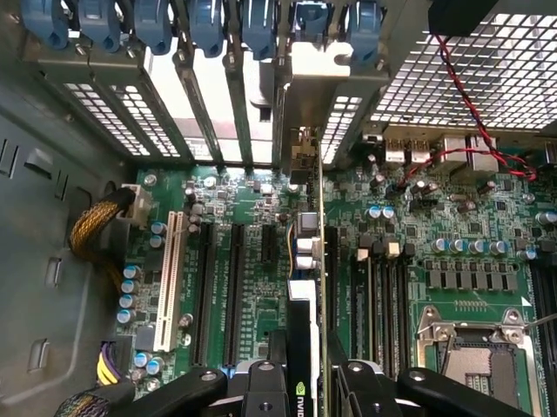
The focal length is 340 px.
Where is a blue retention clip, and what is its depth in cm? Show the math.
Pixel: (209, 27)
Edges: (190, 29), (223, 27)
Apparent size = √((223 - 190)² + (29 - 27)²) = 33 px
Actual size ≈ 1.2 cm
Distance from the camera = focal length × actual size / apparent size = 340 × 1.2 / 33 = 12.4 cm
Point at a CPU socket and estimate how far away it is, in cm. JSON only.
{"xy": [474, 347], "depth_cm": 21.8}
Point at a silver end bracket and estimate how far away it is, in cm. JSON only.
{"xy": [309, 95], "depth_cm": 15.0}
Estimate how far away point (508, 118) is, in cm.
20.5
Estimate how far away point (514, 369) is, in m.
0.215
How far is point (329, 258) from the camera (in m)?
0.229
